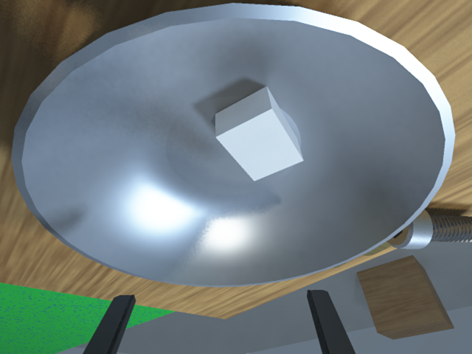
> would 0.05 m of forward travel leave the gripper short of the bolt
Yes
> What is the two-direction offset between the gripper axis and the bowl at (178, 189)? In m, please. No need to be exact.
Left: 0.03 m; up: 0.02 m
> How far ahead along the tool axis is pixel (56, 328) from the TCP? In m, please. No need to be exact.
About 0.18 m
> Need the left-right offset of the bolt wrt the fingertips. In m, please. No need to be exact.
Right: 0.15 m
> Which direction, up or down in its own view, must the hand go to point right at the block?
Up
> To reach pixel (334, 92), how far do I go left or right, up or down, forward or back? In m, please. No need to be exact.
Right: 0.05 m; up: 0.08 m; forward: 0.03 m
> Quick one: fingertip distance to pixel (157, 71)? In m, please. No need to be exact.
About 0.09 m
